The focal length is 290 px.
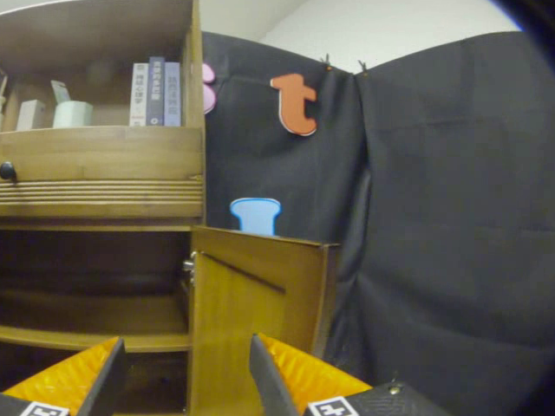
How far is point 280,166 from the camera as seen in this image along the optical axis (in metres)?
0.950

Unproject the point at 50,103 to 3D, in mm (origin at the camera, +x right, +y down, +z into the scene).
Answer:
(-567, -343, 514)

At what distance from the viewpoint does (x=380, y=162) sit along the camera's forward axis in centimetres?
101.1

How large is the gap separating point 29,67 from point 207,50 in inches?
25.90

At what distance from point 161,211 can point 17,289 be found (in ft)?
1.806

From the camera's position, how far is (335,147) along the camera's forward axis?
105.7 centimetres

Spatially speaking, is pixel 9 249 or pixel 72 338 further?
pixel 9 249

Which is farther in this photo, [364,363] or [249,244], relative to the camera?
[364,363]

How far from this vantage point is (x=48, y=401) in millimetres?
48

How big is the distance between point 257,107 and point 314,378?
0.979 meters

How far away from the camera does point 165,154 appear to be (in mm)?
339

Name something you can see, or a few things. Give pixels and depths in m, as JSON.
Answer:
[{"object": "black knob", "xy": [7, 170], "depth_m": 0.221}, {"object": "wooden shoe cabinet", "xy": [53, 176], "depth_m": 0.267}]

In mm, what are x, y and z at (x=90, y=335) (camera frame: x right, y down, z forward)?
(-299, 251, 347)

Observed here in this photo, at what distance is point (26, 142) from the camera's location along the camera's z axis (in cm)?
25.0

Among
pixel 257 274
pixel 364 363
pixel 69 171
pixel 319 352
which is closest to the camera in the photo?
pixel 319 352

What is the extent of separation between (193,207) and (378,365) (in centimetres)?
88.4

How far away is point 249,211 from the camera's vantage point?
2.919 feet

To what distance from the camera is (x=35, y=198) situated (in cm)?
25.4
